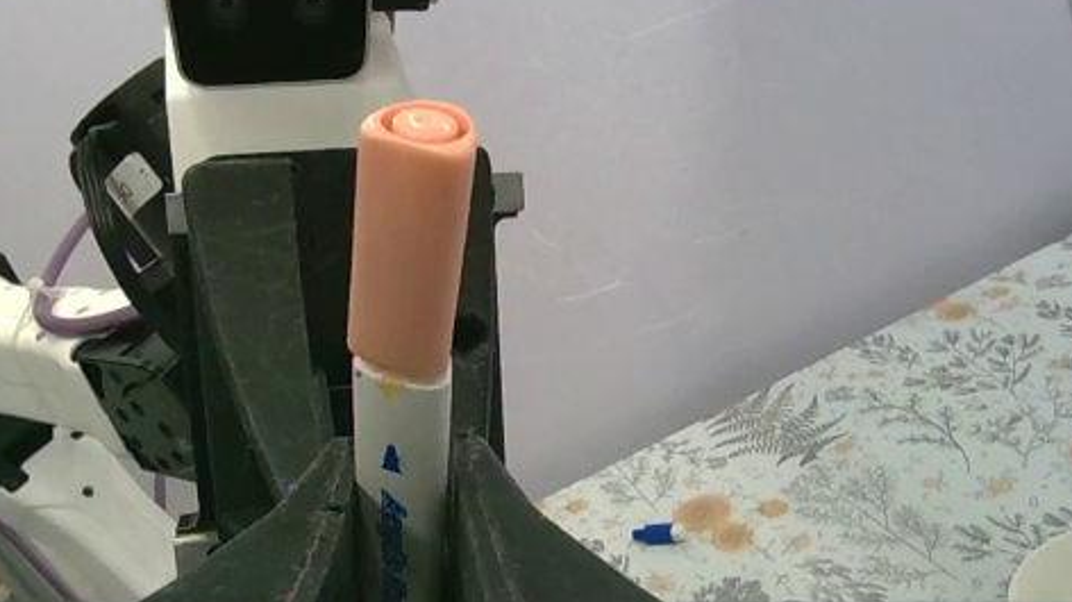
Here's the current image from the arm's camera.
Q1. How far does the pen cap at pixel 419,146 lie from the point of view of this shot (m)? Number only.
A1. 0.092

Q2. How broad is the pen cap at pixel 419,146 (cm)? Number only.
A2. 1.2

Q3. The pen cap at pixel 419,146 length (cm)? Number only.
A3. 3.2

